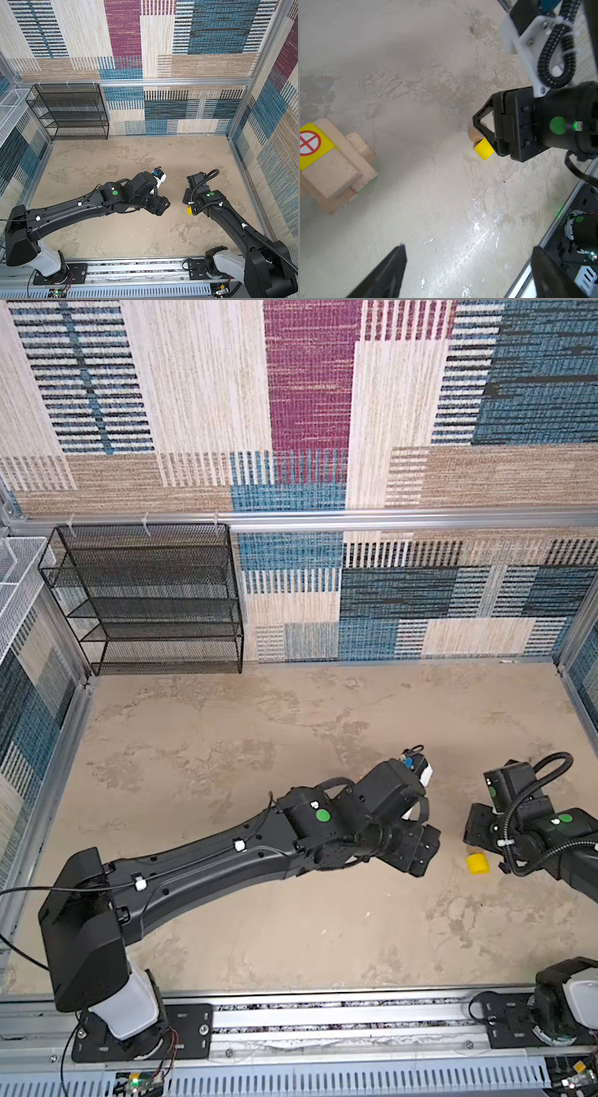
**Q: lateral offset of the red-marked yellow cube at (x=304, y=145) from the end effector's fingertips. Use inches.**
5.4 inches to the left

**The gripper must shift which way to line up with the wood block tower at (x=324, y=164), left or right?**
left

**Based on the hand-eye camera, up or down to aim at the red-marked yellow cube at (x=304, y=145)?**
up

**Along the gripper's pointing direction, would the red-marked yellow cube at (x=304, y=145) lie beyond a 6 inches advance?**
nope

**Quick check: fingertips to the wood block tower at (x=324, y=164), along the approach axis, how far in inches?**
2.3 inches

